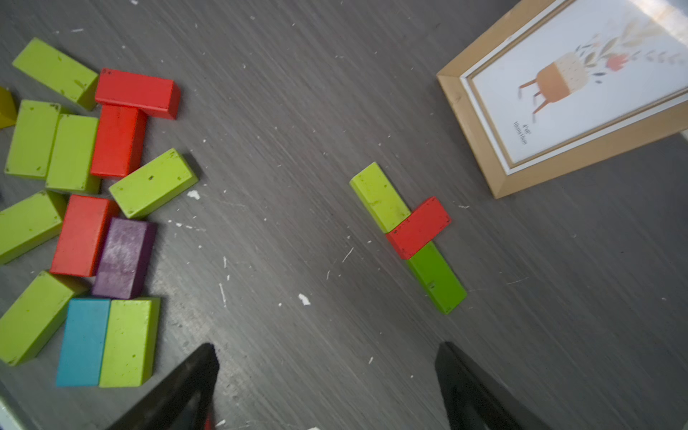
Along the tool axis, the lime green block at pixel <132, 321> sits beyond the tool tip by 7.4 centimetres.
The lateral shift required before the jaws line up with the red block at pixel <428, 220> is 9.3 centimetres to the right.
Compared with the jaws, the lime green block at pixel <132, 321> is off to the left.
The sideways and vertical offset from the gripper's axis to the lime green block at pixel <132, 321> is 16.1 centimetres to the left and 6.9 centimetres down.
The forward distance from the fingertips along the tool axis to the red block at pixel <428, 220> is 14.6 centimetres.
